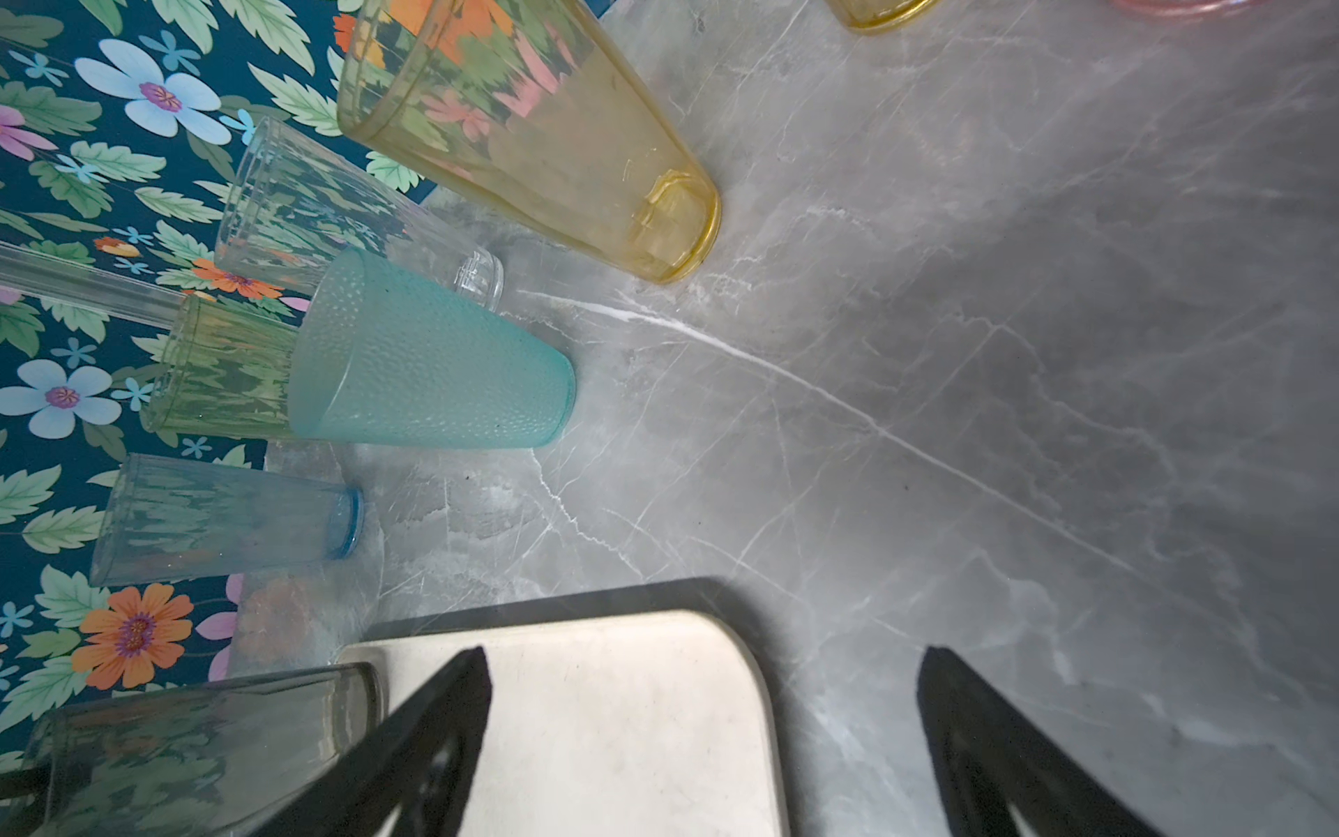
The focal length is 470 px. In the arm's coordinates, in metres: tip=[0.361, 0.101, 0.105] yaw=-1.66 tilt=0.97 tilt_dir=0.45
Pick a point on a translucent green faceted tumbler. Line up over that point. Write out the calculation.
Translucent green faceted tumbler: pixel (415, 370)
Going straight down, the gripper lands at: (851, 628)
Offset right in the picture ≈ -0.140 m
Offset up in the picture ≈ 0.094 m
Picture right, in the arm's axes = (cos(yaw), sin(yaw)) = (cos(-1.66), sin(-1.66)) = (-0.089, -0.996)
Picture up, in the arm's axes = (-sin(yaw), cos(yaw)) = (0.996, -0.089)
Move = offset right · picture right + offset up · picture up = -0.140 · (-0.089, -0.996) + 0.094 · (0.996, -0.089) = (0.106, 0.131) m
New position = tip + move = (0.361, 0.101) + (0.106, 0.131) = (0.467, 0.232) m
Distance to move = √(0.106² + 0.131²) = 0.169 m
Lined up before moving (within 0.02 m)? 0.169 ≥ 0.02, so no
